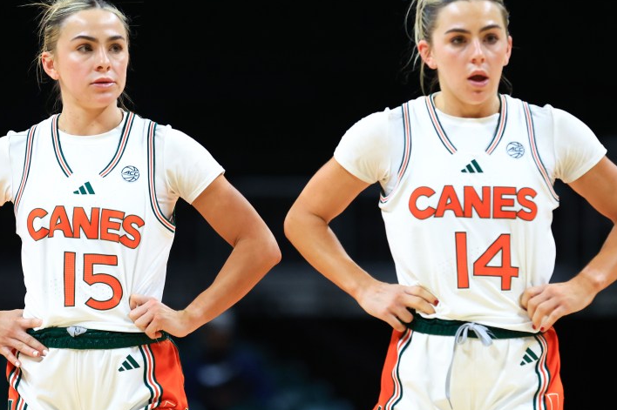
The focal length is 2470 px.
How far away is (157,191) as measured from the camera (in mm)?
8010

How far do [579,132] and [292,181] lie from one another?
16.2m

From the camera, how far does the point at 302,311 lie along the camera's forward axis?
22692 mm

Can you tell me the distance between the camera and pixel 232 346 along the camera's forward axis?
18.5m

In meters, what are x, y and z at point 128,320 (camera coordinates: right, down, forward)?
(-0.57, 0.37, 7.85)

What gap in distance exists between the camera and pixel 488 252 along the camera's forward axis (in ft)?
25.2

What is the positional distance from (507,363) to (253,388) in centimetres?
1009

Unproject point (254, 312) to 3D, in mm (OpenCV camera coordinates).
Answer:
(-467, 934, 21562)

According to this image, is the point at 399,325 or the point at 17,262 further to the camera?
the point at 17,262

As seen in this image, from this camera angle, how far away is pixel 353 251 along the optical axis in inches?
922

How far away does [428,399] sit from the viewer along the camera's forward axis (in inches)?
303

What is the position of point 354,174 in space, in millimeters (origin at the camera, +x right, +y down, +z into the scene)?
(149, -100, 8080)

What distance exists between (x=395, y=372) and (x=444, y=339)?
8.6 inches

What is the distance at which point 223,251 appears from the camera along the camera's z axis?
73.3 feet

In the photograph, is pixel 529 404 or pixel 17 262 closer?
pixel 529 404

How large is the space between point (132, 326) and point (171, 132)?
29.0 inches

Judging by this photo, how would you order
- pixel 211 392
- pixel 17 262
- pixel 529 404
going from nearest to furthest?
pixel 529 404
pixel 211 392
pixel 17 262

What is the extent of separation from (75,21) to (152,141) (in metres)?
0.47

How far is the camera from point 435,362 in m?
7.77

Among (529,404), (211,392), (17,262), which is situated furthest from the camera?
(17,262)

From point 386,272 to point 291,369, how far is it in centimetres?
313

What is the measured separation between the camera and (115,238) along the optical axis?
783 centimetres

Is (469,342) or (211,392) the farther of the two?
(211,392)
